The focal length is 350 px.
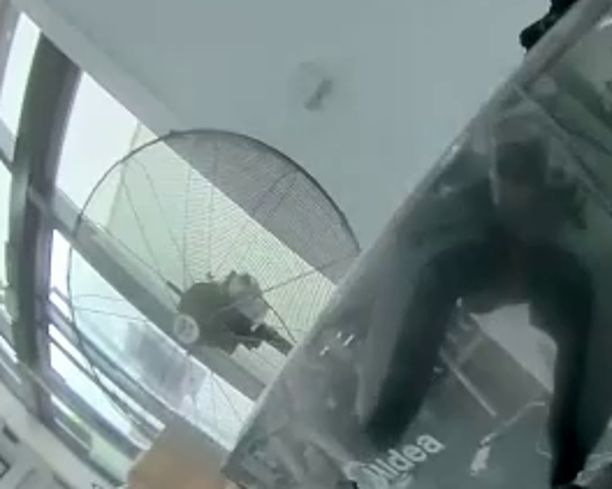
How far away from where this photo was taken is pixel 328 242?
71.4 cm

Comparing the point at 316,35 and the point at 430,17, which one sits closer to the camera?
the point at 430,17

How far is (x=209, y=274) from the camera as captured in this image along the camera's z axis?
85.0 cm

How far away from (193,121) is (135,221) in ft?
1.207

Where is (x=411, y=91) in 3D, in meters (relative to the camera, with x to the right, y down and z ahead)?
(0.225, -0.372, 0.801)

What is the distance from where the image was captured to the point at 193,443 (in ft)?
3.363

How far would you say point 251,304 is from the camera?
2.734ft

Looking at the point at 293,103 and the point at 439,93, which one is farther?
the point at 293,103

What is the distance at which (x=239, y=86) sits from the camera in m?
0.985

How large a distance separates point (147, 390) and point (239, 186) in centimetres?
200.6

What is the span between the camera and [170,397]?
2.172m

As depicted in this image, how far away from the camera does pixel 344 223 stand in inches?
27.24

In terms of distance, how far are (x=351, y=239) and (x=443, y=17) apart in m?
0.560

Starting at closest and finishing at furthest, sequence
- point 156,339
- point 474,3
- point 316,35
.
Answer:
1. point 474,3
2. point 316,35
3. point 156,339

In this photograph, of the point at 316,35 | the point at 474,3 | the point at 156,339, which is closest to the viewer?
the point at 474,3

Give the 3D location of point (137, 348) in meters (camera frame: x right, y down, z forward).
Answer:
(-1.029, 0.572, 2.128)

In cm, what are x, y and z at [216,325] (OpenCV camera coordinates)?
(-20.2, 17.2, 80.4)

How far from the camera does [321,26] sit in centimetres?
85.0

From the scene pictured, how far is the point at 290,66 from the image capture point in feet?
2.987

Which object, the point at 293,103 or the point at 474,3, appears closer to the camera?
the point at 474,3

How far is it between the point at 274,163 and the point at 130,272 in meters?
1.458

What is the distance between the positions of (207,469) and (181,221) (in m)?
0.705

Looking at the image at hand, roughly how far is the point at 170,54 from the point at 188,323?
2.557ft
